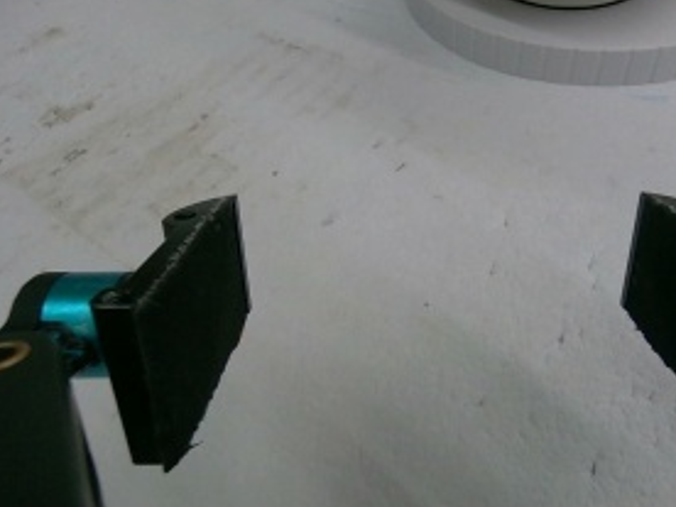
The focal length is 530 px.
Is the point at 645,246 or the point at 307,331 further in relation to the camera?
the point at 307,331

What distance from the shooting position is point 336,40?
23.9 centimetres

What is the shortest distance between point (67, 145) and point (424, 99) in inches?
5.53

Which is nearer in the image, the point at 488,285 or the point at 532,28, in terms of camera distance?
the point at 488,285

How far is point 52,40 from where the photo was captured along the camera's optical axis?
27.6 centimetres

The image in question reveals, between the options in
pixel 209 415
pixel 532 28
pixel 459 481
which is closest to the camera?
pixel 459 481

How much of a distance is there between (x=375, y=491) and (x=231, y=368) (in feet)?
0.165

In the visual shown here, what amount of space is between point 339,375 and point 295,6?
0.198m

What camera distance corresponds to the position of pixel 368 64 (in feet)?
0.730

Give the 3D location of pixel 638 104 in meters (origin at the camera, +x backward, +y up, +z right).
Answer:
(-0.183, 0.054, 0.109)

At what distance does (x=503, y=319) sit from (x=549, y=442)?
0.111 ft

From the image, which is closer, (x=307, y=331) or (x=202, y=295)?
(x=202, y=295)

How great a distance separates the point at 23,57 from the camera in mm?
270

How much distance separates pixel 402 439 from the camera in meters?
0.125

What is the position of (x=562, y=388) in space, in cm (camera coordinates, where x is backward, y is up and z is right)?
(-12.5, -3.3, 5.5)

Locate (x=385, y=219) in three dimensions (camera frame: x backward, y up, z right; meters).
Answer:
(-0.168, 0.011, 0.015)

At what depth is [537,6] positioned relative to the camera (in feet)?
0.679

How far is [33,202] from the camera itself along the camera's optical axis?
20.1 centimetres

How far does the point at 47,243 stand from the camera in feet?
0.610

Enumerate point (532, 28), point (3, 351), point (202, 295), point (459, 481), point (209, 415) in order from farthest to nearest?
1. point (532, 28)
2. point (209, 415)
3. point (459, 481)
4. point (202, 295)
5. point (3, 351)

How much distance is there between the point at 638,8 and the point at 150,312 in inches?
8.44

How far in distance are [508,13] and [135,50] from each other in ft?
0.557

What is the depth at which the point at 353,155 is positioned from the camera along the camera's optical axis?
0.189 metres
